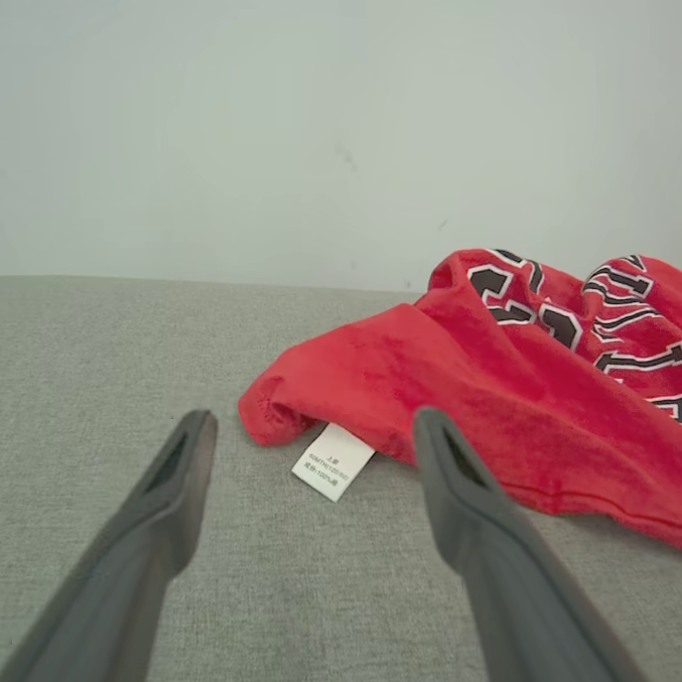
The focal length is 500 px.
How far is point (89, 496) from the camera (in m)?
0.210
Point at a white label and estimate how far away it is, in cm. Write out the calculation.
Location: (335, 456)
Opposite edges: (313, 487), (352, 435)
Size in the image = √((352 − 313)² + (487 − 435)²) = 65 px
True size ≈ 3.0 cm
Distance from the camera = focal length × true size ÷ size in the image = 500 × 3.0 ÷ 65 = 23.1 cm
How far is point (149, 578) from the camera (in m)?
0.070
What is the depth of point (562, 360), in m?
0.253
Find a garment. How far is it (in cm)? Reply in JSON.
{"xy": [555, 346], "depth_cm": 25.6}
